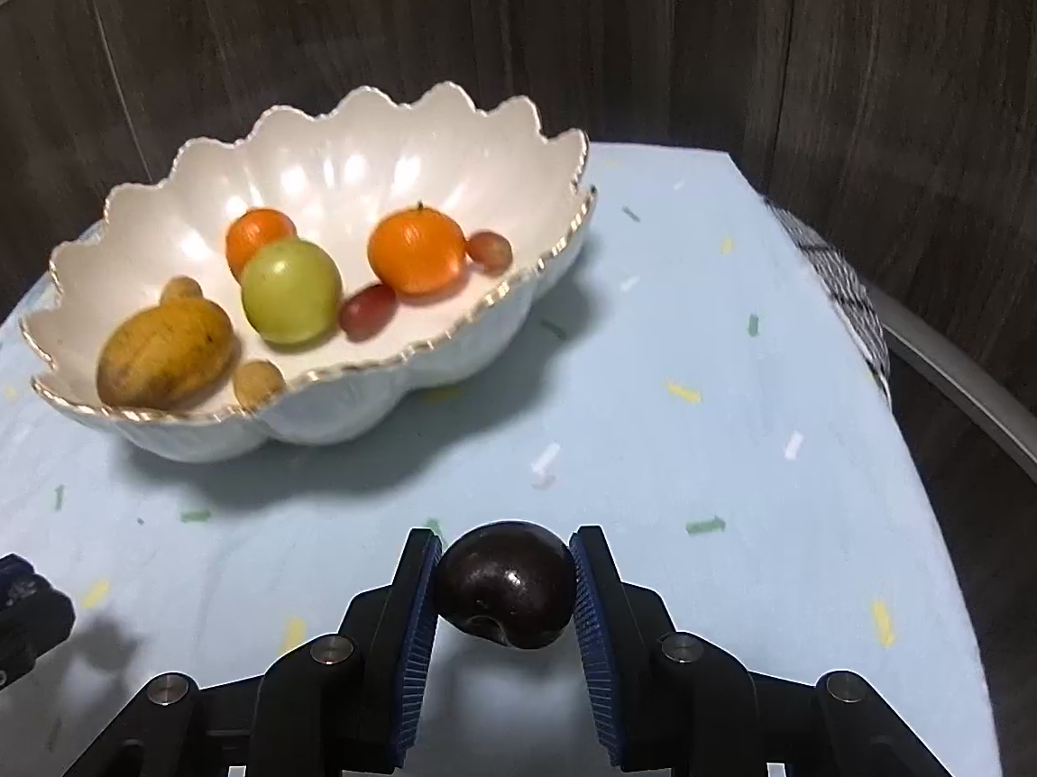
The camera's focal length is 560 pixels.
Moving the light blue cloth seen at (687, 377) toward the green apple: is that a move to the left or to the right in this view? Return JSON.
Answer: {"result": "left"}
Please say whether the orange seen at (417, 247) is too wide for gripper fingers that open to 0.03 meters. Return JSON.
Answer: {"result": true}
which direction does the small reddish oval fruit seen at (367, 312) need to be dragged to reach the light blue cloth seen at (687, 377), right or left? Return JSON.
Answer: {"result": "right"}
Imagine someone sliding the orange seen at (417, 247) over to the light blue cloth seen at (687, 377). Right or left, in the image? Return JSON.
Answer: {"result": "right"}
